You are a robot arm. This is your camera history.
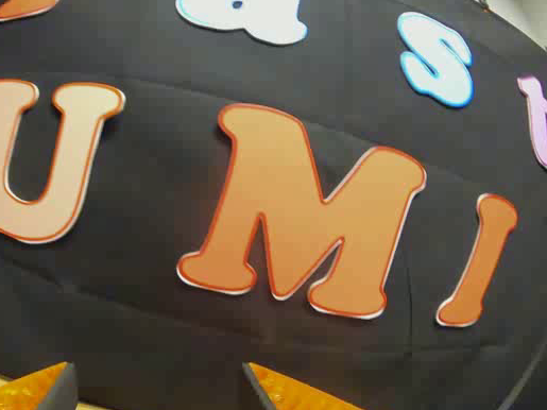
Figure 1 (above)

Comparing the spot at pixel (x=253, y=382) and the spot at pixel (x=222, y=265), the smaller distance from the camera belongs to the spot at pixel (x=253, y=382).
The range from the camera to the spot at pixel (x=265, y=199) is 511 mm.
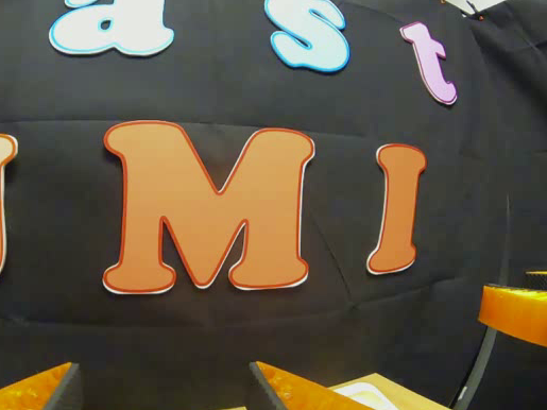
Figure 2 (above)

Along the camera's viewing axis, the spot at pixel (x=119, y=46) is 519 mm out.
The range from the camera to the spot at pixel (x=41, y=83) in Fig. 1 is 454 mm.
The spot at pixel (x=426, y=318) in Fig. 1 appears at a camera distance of 618 mm.
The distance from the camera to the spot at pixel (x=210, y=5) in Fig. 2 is 589 mm.
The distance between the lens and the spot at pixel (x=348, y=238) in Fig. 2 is 680 mm.
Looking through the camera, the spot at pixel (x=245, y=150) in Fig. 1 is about 509 mm away.
